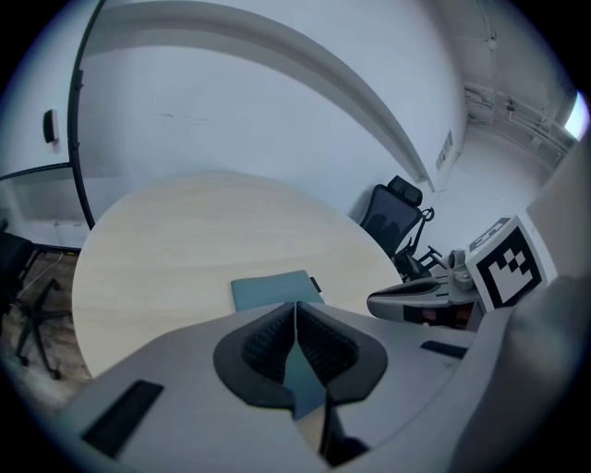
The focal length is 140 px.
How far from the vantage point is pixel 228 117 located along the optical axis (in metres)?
0.554

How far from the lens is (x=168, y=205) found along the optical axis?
33.0cm

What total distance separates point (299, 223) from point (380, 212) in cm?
108.0

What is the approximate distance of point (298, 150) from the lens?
0.811m

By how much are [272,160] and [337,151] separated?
49.0cm

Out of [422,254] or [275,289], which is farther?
[422,254]

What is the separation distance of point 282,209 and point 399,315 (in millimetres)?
507

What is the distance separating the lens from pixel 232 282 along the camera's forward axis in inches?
9.31

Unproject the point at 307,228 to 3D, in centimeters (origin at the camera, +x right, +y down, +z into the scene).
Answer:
(4.2, -2.4, 50.2)

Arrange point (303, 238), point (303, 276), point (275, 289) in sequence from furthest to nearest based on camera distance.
1. point (303, 238)
2. point (303, 276)
3. point (275, 289)

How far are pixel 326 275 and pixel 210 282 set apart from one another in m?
0.263

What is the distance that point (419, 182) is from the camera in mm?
1619

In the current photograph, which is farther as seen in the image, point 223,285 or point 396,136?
point 396,136

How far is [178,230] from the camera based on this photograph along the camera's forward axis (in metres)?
0.280

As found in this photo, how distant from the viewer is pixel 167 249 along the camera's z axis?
0.231m

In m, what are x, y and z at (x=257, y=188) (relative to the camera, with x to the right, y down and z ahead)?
(-0.186, -0.226, 0.645)

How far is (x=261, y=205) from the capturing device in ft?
1.708
